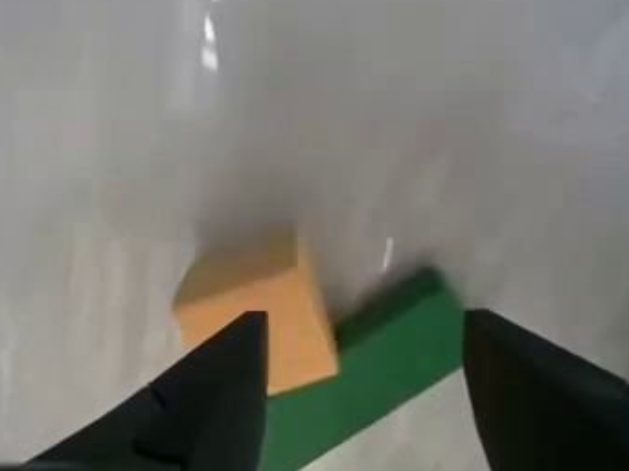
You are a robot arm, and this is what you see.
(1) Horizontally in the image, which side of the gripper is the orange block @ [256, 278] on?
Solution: left
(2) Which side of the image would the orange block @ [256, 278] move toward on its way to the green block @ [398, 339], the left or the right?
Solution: right
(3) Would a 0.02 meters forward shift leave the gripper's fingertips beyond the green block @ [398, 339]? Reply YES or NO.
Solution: NO
